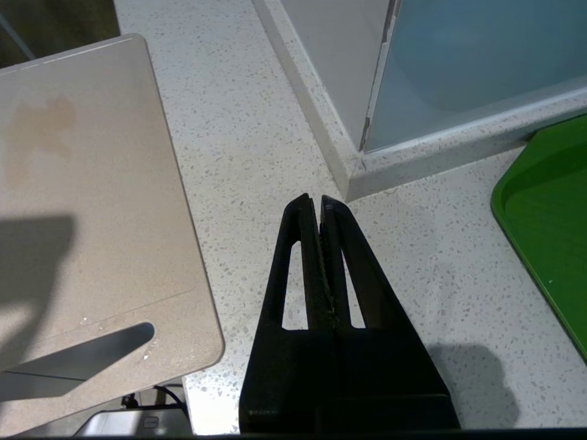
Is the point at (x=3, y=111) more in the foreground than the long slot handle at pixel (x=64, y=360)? nope
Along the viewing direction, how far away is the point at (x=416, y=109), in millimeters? 300
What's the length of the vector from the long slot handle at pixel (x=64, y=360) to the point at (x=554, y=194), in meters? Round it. 0.42
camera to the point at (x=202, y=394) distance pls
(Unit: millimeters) 282
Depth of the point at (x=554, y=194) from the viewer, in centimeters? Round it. 35
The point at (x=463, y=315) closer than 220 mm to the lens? nope
